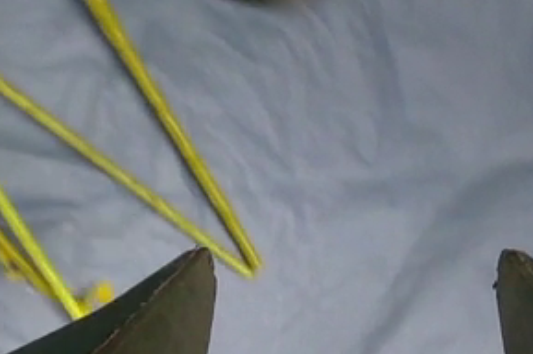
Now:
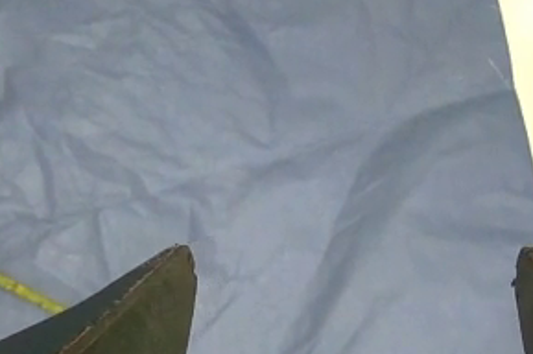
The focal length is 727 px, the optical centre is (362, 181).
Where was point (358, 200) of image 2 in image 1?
[435, 238]
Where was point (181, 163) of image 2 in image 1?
[289, 164]
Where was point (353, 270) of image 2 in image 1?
[413, 308]
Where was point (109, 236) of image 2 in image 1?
[203, 229]
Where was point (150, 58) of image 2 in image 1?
[288, 45]
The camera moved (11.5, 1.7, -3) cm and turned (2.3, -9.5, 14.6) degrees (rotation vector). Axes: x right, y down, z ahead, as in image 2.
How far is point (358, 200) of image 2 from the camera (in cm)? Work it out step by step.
In image 1: (435, 238)
Lens distortion: small
Corrected for the turn = (435, 238) rotated by (-2.3, 9.5, -14.6) degrees = (576, 233)
Shift in x = 576 − 358 = 218 px
Pixels from centre = 576 − 362 = 214 px
Depth = (focal length × move right − pixels from centre × move ahead) ÷ shift = (727 × 11.5 − 214 × (-3)) ÷ 218 = (8360.5 − (-642)) ÷ 218 = 9002.5 ÷ 218 = 41.3 cm
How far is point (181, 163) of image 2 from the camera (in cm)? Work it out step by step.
In image 1: (289, 164)
Lens distortion: small
Corrected for the turn = (289, 164) rotated by (-2.3, 9.5, -14.6) degrees = (410, 197)
Shift in x = 410 − 181 = 229 px
Pixels from centre = 410 − 362 = 48 px
Depth = (focal length × move right − pixels from centre × move ahead) ÷ shift = (727 × 11.5 − 48 × (-3)) ÷ 229 = (8360.5 − (-144)) ÷ 229 = 8504.5 ÷ 229 = 37.1 cm
